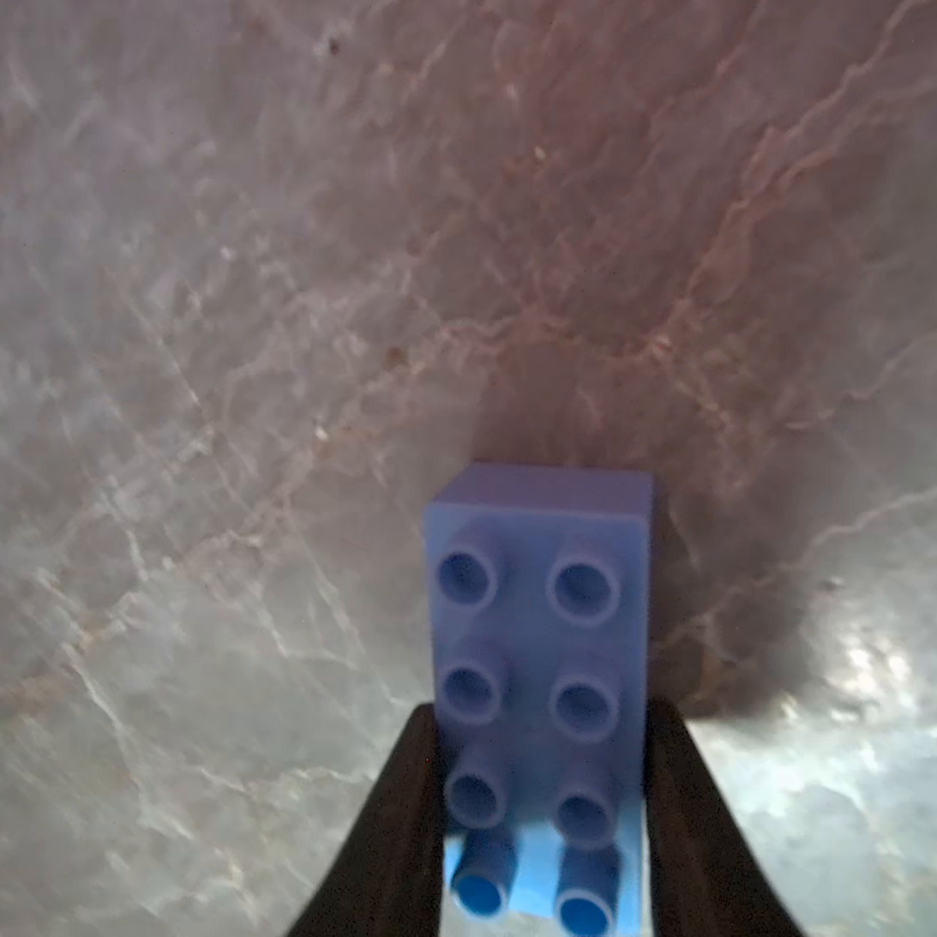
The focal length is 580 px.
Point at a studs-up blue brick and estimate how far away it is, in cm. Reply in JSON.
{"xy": [537, 538], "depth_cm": 7.9}
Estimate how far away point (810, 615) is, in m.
0.092
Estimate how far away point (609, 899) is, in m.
0.081
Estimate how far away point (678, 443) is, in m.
0.091
